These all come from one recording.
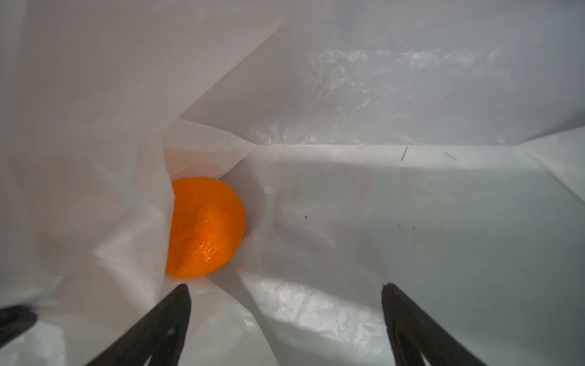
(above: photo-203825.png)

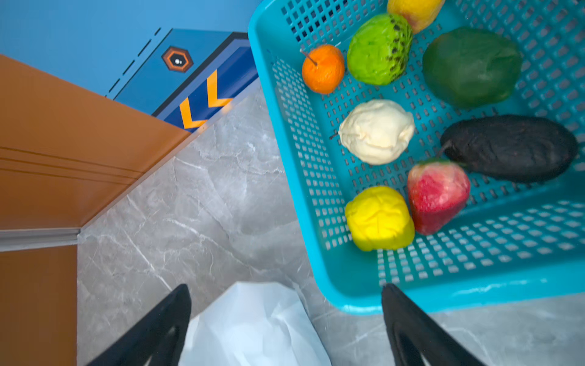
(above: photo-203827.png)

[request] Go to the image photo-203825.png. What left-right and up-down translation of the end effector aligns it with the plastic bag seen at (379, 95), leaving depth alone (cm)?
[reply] 6.5 right, 7.1 up
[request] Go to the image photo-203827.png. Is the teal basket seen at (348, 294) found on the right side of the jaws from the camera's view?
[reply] yes
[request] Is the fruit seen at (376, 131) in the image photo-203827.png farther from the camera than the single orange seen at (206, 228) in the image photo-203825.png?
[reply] yes
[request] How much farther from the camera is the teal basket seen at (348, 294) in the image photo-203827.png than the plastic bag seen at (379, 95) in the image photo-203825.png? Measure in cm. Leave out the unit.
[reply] 3.3
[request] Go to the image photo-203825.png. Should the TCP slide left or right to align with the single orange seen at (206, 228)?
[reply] left
